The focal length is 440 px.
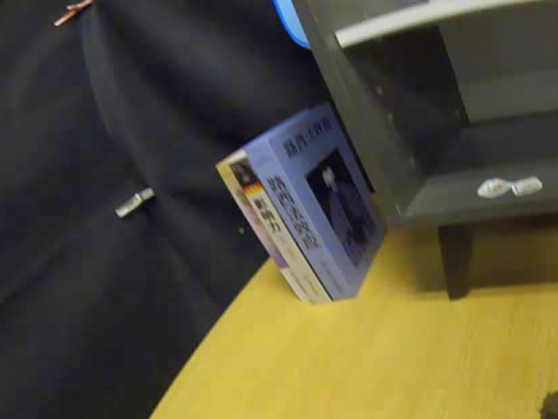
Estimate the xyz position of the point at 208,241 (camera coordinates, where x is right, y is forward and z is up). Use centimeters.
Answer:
(-17.3, 108.4, -7.6)

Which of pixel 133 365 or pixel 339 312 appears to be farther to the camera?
pixel 133 365

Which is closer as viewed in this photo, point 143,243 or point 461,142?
point 461,142

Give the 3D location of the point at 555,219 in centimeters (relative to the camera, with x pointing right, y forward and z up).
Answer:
(35.7, 50.3, -0.2)

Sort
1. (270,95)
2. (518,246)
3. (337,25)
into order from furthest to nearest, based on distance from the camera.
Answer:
(270,95) → (518,246) → (337,25)

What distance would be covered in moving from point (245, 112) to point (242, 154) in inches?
16.32

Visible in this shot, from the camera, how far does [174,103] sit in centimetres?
96.8

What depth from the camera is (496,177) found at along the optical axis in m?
0.42

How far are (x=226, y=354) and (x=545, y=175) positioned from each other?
51.8 centimetres

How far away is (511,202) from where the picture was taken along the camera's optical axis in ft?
1.18

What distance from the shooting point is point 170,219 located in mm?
1075

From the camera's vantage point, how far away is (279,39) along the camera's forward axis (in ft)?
2.71

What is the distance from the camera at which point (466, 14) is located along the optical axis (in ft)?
0.97

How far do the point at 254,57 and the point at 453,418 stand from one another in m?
0.81

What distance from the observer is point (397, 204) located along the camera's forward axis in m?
0.43

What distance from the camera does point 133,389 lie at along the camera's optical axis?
3.046 feet

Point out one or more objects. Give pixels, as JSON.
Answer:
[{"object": "black cloth wall", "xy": [33, 273]}]

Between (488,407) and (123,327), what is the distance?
0.86 m
